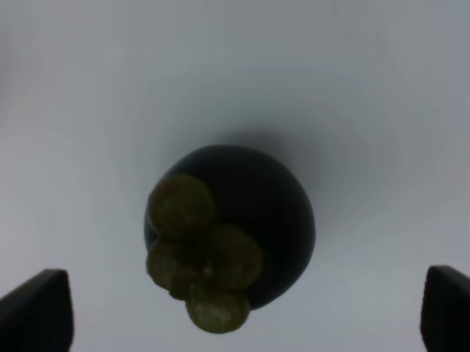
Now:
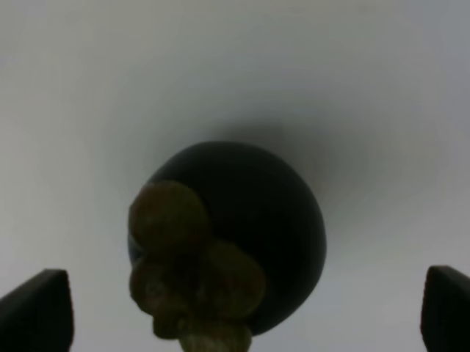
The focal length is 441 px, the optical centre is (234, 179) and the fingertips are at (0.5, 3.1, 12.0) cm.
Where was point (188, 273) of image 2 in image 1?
[197, 251]
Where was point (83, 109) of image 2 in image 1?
[105, 118]
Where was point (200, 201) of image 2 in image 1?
[209, 192]
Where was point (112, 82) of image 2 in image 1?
[132, 95]
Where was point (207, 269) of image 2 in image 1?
[213, 248]
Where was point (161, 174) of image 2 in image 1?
[175, 169]
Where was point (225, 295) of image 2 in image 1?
[228, 270]
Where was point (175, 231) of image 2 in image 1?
[188, 215]
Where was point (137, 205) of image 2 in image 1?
[156, 193]
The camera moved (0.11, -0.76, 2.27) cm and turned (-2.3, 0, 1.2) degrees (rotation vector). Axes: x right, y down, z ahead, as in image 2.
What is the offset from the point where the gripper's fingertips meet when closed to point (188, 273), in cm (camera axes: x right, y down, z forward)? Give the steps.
In image 1: (197, 251)
Lens distortion: small
Without the rotation = (197, 251) rotated by (2.3, 0, -1.2) degrees = (199, 234)
Shift in y = 234 - 273 = -39 px
Pixels from centre = 234 - 179 = 55 px
Depth = (focal length * move down - pixels from centre * move ahead) / shift = (441 * (-0.76) - 55 * 2.27) / (-39) = (-335.16 - 124.85) / (-39) = -460.01 / (-39) = 11.8 cm
Right of the camera = (x - centre x) * depth / focal length = (188 - 234) * 11.8 / 441 = -1.2 cm
Down from the camera = (y - centre y) * depth / focal length = (273 - 179) * 11.8 / 441 = 2.5 cm
From the fingertips = (right, down, depth) - fingertips = (-1.2, 2.5, 11.8) - (0.5, 3.1, 12.0) = (-1.7, -0.6, -0.2) cm
Between the fingers? yes
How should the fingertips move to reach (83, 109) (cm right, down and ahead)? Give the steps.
In image 1: (105, 118)
Lens distortion: small
Without the rotation = (105, 118) rotated by (2.3, 0, -1.2) degrees = (103, 103)
Shift in x = 103 - 83 = 20 px
Pixels from centre = 103 - 234 = -131 px
Depth = (focal length * move right - pixels from centre * move ahead) / shift = (441 * 0.11 - (-131) * 2.27) / 20 = (48.51 - (-297.37)) / 20 = 345.88 / 20 = 17.3 cm
Right of the camera = (x - centre x) * depth / focal length = (83 - 234) * 17.3 / 441 = -5.9 cm
Down from the camera = (y - centre y) * depth / focal length = (109 - 179) * 17.3 / 441 = -2.7 cm
From the fingertips = (right, down, depth) - fingertips = (-5.9, -2.7, 17.3) - (0.5, 3.1, 12.0) = (-6.4, -5.8, 5.3) cm
Between the fingers? no
